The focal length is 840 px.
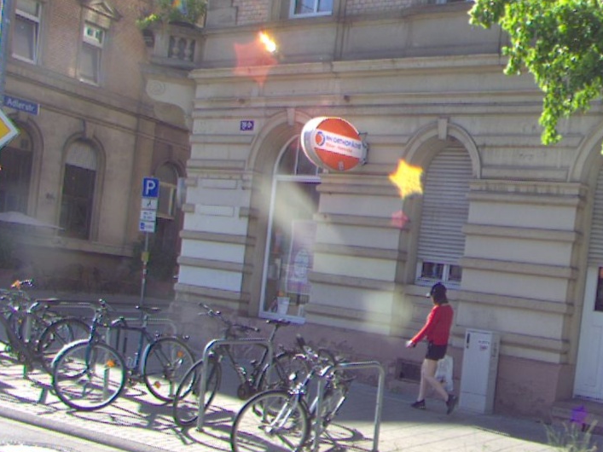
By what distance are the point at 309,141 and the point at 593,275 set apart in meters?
4.22

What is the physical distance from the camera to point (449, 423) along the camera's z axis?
9.61 m

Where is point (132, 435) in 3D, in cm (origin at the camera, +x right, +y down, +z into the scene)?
(-152, 187, 812)

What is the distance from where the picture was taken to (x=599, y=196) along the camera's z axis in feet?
34.2

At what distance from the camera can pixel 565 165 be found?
34.1 feet

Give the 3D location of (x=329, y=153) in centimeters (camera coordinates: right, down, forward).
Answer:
(43, -95, 1206)

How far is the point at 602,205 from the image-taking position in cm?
1039

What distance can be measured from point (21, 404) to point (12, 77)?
20867mm

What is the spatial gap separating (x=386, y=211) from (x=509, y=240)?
2113 millimetres

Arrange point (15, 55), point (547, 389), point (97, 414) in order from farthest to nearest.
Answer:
point (15, 55) > point (547, 389) > point (97, 414)

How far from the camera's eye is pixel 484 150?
1127cm

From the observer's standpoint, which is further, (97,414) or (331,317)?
(331,317)

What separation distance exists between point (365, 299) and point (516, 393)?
9.57 feet

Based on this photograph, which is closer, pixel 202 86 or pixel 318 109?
pixel 318 109

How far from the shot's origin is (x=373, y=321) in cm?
1227

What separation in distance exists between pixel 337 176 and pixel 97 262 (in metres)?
19.7

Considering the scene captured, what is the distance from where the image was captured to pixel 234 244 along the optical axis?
14.5 metres

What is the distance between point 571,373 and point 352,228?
159 inches

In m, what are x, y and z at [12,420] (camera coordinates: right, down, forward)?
(-2.65, 1.79, 8.54)

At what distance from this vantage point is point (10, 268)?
2721 cm

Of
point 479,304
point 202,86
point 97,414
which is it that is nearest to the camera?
point 97,414

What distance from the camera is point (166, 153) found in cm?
3360

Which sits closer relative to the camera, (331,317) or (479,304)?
(479,304)
